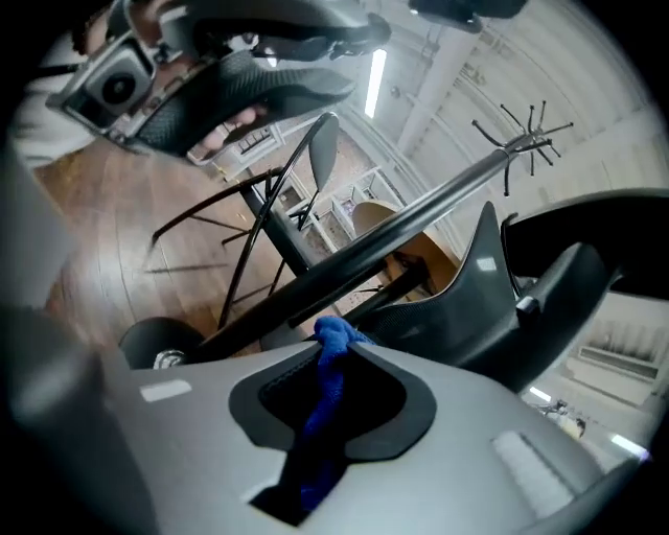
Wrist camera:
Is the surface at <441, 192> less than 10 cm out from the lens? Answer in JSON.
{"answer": false}

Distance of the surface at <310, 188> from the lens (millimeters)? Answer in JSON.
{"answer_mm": 2611}

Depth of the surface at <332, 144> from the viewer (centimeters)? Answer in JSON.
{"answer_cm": 56.1}

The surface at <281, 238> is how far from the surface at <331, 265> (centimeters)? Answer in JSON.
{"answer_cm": 23.2}

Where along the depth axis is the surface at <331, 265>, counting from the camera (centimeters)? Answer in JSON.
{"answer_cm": 21.3}

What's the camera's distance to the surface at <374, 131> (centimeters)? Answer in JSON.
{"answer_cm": 228.9}

